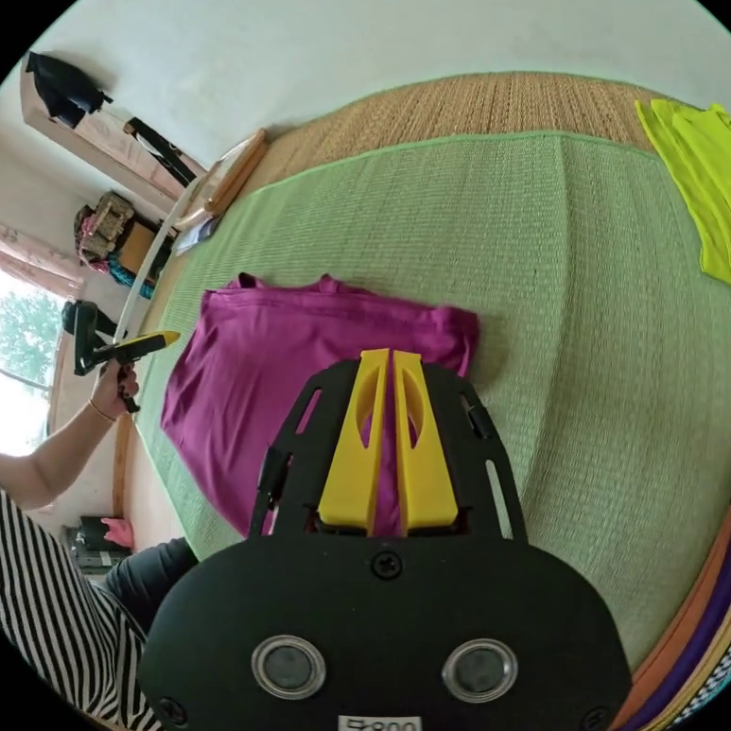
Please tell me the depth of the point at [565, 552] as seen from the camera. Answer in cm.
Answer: The point at [565, 552] sits about 13.6 cm away.
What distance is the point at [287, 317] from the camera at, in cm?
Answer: I'd say 35.8 cm.
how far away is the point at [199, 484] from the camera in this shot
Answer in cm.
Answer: I'd estimate 37.2 cm.
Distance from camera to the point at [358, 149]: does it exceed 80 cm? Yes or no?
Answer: no
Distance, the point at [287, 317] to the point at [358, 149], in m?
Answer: That's roughly 0.370 m.
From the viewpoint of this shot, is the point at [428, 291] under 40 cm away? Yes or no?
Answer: yes
